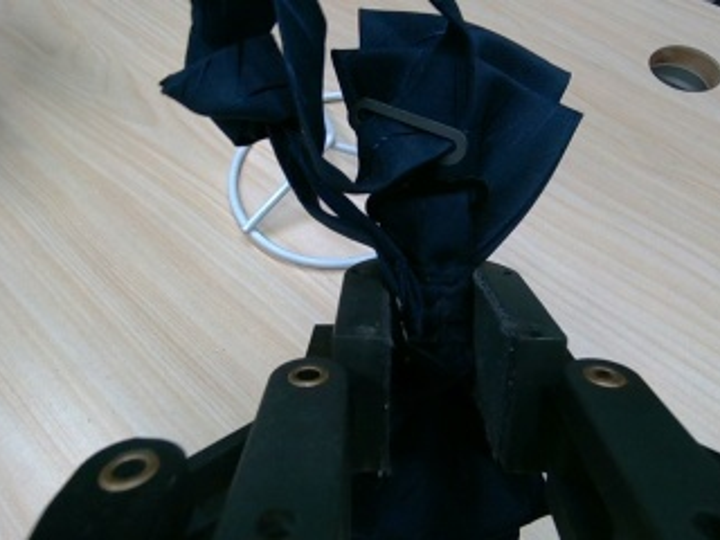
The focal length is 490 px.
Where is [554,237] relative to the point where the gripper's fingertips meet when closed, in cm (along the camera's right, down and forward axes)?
(9.7, -2.5, 16.2)

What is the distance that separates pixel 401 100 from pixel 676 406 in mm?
218

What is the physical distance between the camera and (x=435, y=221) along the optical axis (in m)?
0.093

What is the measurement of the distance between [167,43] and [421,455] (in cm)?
39.0

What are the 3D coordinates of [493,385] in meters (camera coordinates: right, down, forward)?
(0.023, 0.020, 0.081)

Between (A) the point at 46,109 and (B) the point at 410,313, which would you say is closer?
(B) the point at 410,313

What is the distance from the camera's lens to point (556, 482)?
0.241 feet

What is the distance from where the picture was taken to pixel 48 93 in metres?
0.362

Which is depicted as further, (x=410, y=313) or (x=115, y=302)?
(x=115, y=302)

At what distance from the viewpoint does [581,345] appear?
244mm

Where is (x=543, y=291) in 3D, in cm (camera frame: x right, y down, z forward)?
(9.9, 1.1, 25.9)

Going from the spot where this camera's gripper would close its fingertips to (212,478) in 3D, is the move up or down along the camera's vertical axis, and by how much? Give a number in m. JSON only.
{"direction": "down", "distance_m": 0.022}

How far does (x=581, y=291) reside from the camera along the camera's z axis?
257mm

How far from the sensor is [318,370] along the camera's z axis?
0.073 metres

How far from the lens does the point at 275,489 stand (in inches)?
2.00

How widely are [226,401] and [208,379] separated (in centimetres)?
1.6

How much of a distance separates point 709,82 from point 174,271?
0.377m

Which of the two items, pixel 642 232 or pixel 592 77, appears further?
pixel 592 77

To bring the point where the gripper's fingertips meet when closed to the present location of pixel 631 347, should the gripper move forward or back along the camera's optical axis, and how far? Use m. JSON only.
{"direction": "forward", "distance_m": 0.129}

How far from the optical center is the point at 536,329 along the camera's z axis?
2.95 inches

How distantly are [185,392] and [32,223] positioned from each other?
0.505ft

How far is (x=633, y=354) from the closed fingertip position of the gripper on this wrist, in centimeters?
18.2

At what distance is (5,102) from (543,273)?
38.6 centimetres

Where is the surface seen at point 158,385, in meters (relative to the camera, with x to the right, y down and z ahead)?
(-0.100, 0.058, 0.248)

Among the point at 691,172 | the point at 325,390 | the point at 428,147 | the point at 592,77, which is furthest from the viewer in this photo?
the point at 592,77

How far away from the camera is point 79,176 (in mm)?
320

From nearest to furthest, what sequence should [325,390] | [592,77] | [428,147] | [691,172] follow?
[325,390]
[428,147]
[691,172]
[592,77]
